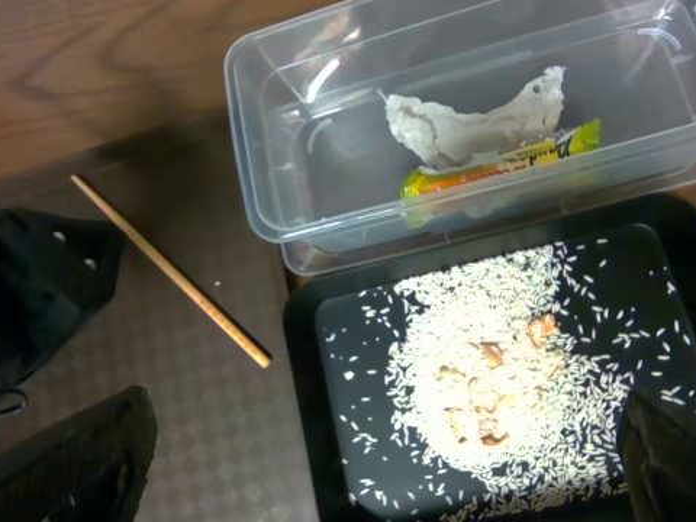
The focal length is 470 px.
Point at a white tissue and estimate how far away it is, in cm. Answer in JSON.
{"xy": [444, 135], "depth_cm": 33.0}
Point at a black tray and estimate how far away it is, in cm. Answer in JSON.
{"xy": [660, 224], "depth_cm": 31.6}
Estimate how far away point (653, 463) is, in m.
0.083
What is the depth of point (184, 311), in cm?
36.6
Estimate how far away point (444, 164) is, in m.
0.327
